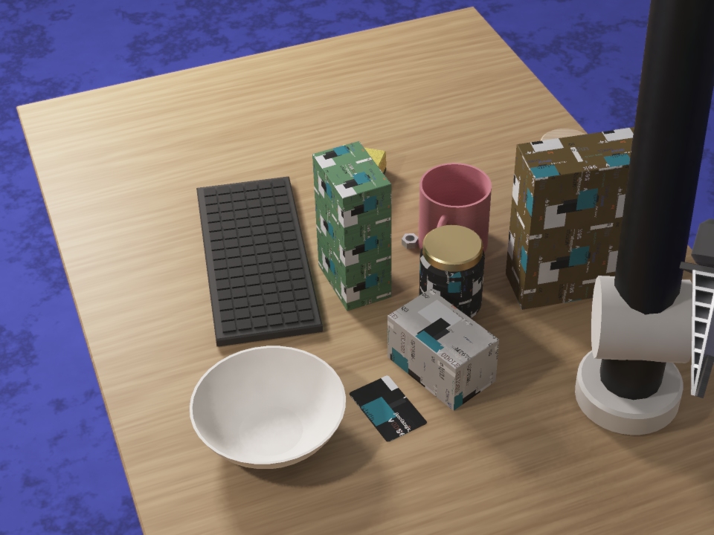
Q1. between the spot at (x=428, y=149) and the card @ (x=387, y=408) which is further from camera
A1. The spot at (x=428, y=149).

Q2. Let me check the distance from the card @ (x=387, y=408) to the jar @ (x=454, y=267). I need it in metres.
A2. 0.18 metres.

Q3. How far does the keyboard @ (x=256, y=262) sit from the box @ (x=353, y=224) (metres)?
A3. 0.19 metres.

Q4. Along the viewing direction, how far away is the jar @ (x=454, y=267) (metres)?
A4. 1.40 metres.

Q5. Looking at this photo, what's the depth of the keyboard @ (x=256, y=262) (metres)?
A5. 1.54 metres.

Q6. Quick one: depth of the box @ (x=353, y=224) (metres)?
A6. 1.40 metres.

